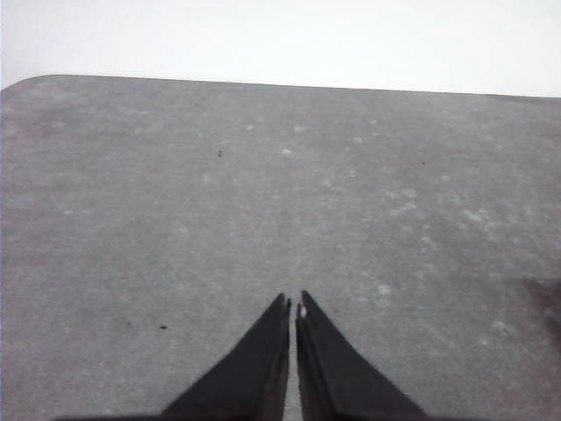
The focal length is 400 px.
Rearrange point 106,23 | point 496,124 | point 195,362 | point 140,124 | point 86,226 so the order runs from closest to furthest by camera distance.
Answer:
point 195,362 → point 86,226 → point 140,124 → point 496,124 → point 106,23

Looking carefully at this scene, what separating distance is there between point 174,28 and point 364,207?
46.3 cm

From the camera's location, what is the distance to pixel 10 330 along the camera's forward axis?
0.242m

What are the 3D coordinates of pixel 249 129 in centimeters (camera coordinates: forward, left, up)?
(52.6, 5.6, 10.7)

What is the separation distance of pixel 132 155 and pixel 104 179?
5.6 cm

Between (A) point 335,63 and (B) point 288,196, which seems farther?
(A) point 335,63

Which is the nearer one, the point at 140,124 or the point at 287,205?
the point at 287,205

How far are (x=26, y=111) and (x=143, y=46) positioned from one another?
0.212 metres

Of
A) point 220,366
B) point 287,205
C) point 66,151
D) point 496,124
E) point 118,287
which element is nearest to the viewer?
point 220,366

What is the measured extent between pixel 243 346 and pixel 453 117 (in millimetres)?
603

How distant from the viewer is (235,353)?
88 mm

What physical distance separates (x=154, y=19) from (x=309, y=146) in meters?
0.354

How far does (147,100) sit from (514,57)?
600 mm

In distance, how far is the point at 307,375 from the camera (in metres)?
0.093

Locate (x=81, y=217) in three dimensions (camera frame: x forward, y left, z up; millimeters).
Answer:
(343, 180, -6)

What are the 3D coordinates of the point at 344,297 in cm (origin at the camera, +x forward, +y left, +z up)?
(28.0, -3.7, -6.2)

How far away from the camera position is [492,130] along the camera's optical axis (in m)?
0.569

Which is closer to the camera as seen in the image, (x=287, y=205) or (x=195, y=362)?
(x=195, y=362)

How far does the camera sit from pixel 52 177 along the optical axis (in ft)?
1.295

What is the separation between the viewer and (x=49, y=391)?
21.1 centimetres

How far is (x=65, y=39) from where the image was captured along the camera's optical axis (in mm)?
644

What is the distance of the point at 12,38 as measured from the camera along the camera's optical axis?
64.0 cm

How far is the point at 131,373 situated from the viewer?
0.223 meters
